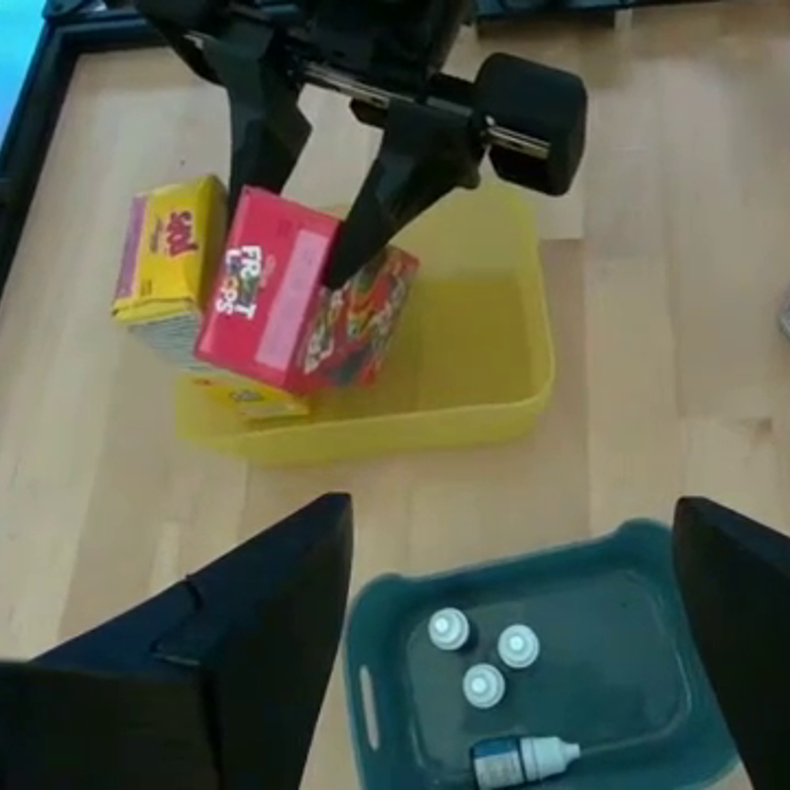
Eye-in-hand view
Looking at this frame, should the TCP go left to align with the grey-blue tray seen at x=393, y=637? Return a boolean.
true

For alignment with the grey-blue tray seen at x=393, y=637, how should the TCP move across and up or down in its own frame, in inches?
left: 1.4 in, down: 6.3 in

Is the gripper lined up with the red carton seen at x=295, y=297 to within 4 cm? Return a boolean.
false

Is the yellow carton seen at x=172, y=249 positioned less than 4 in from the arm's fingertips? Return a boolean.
false

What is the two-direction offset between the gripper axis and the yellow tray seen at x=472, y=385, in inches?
right: 0.2 in, down: 2.8 in

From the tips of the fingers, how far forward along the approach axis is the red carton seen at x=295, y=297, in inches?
7.0 in

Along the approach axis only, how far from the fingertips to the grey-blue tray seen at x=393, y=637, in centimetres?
17.6 cm

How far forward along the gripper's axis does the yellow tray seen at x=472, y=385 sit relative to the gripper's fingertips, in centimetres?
28.2 cm

